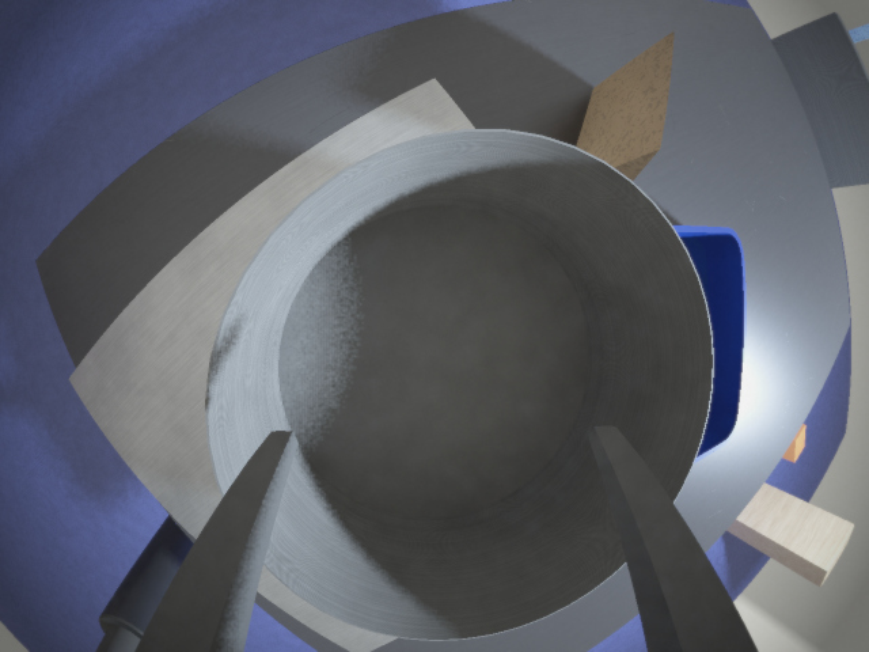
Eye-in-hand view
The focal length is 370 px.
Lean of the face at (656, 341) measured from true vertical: 0 degrees
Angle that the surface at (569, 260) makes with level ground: 89 degrees
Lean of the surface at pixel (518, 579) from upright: 0 degrees
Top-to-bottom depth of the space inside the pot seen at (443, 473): 13.0 centimetres
